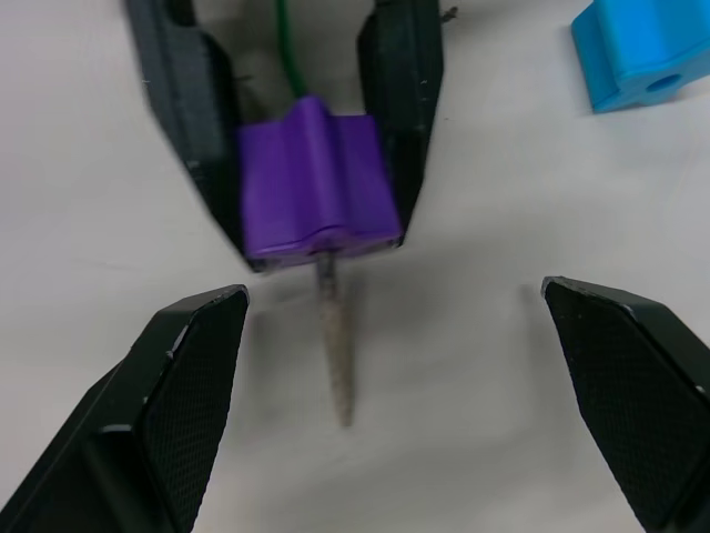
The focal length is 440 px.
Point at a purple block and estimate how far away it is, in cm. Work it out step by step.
Location: (316, 193)
Edge pixels: (302, 99), (325, 250)
Size in pixels = √((325 − 302)² + (250 − 99)²) = 153 px
Real size ≈ 3.0 cm
Depth = focal length × real size ÷ size in pixels = 440 × 3.0 ÷ 153 = 8.6 cm
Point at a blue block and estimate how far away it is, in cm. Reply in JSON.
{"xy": [641, 49], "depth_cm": 10.3}
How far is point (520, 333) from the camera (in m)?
0.108
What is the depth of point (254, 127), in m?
0.090
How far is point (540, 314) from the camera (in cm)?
10.9
